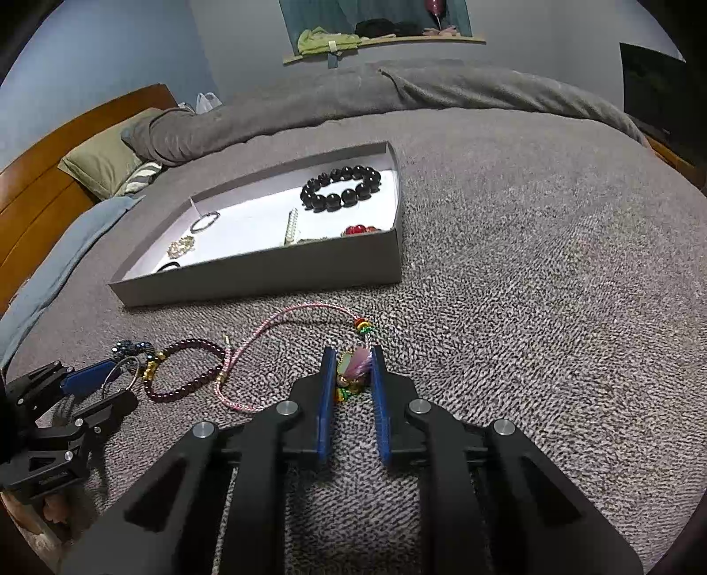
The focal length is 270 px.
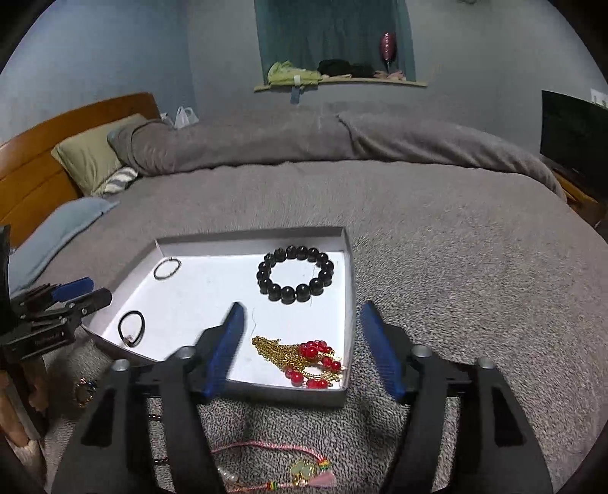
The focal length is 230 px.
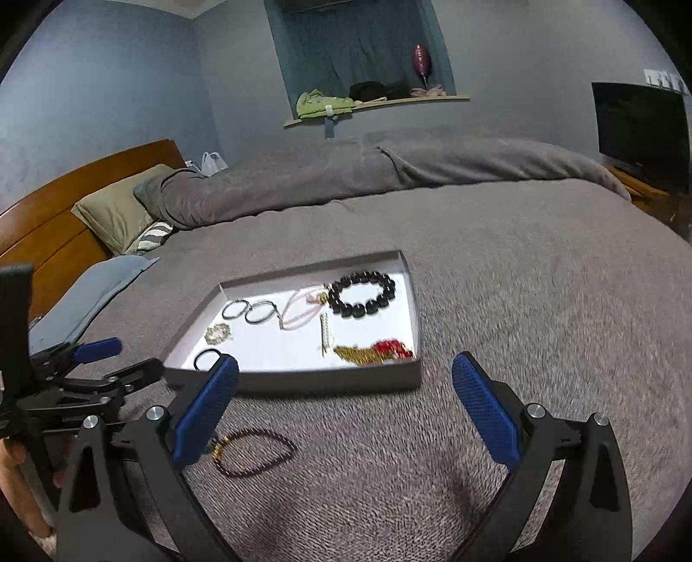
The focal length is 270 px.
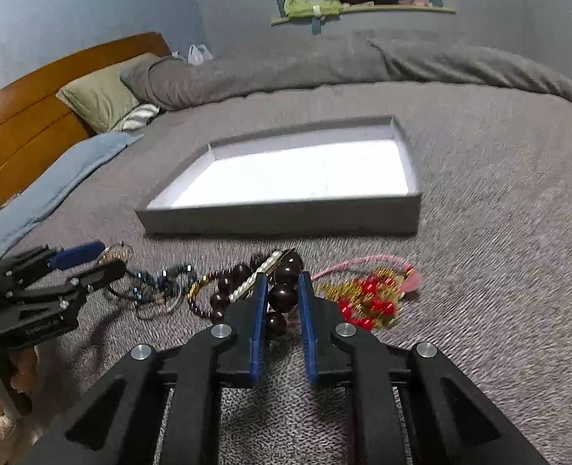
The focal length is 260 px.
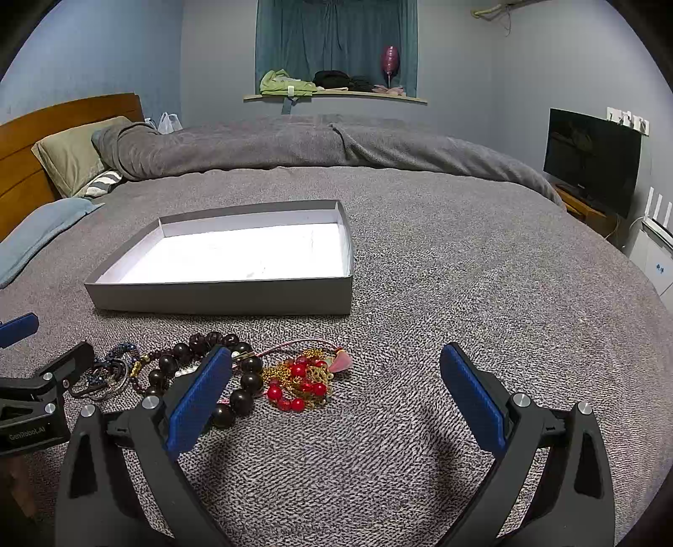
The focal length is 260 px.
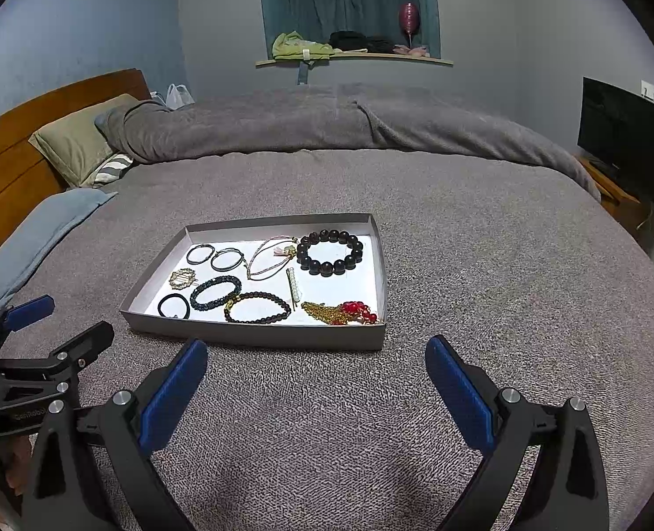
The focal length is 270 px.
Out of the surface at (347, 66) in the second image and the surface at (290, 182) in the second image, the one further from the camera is the surface at (347, 66) in the second image.
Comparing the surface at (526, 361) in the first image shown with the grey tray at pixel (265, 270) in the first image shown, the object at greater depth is the grey tray at pixel (265, 270) in the first image shown.
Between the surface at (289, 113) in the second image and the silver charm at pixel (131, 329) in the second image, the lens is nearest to the silver charm at pixel (131, 329) in the second image.
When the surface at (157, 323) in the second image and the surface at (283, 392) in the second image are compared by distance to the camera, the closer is the surface at (283, 392) in the second image.
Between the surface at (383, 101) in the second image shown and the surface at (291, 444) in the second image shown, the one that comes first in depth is the surface at (291, 444) in the second image shown.
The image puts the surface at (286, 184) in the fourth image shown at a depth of 292 mm.
